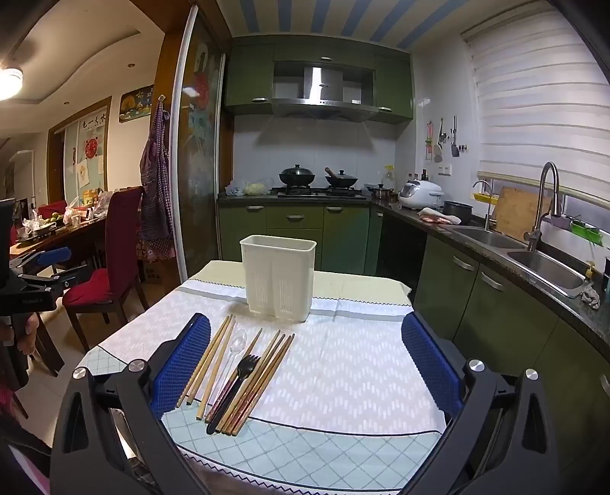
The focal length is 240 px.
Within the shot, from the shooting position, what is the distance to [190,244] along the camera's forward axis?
1.359 m

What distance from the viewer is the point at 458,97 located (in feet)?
3.996

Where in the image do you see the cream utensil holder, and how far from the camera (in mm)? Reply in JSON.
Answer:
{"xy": [278, 275], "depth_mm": 443}

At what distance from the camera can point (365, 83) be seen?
6.129 ft

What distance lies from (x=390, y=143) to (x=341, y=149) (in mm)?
579

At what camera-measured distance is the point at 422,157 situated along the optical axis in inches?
72.86

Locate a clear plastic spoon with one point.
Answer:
[238,340]

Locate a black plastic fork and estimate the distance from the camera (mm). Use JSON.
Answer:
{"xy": [244, 367], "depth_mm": 334}

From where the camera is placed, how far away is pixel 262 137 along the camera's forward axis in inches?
85.29

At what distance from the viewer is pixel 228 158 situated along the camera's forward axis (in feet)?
6.837

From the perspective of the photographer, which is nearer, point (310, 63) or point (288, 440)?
point (288, 440)

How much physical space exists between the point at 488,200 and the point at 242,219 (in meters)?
1.856

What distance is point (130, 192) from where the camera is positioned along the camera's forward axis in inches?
40.14

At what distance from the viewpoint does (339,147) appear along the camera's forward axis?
224.3cm

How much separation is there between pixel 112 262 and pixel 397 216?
168.1cm

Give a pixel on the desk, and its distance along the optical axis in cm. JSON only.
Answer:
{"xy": [362, 373], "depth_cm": 33.2}

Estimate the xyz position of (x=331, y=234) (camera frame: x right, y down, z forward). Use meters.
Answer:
(0.238, -0.149, 1.977)

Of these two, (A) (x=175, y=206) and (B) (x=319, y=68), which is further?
(B) (x=319, y=68)

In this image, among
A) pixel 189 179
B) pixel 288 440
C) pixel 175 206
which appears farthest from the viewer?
pixel 189 179

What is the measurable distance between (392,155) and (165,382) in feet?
8.836

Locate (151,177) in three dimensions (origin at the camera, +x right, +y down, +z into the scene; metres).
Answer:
(-0.910, -0.446, 1.145)
